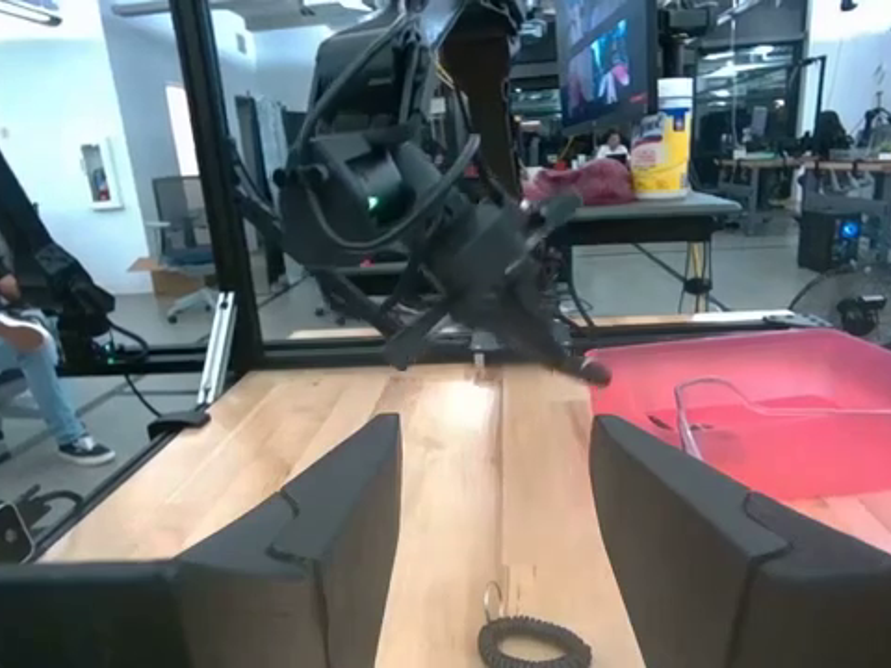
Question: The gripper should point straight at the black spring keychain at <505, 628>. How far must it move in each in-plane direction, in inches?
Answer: The move is 0.9in to the right and 8.3in down.

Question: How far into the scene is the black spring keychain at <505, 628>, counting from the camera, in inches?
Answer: Around 13.0in.

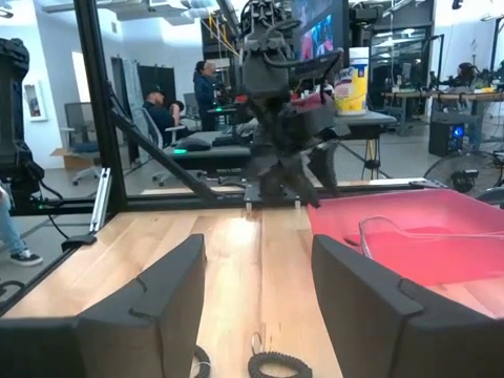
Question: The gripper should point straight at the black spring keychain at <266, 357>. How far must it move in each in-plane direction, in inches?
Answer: The move is 1.0in to the right and 8.4in down.

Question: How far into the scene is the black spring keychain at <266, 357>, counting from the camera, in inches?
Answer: Around 13.0in.

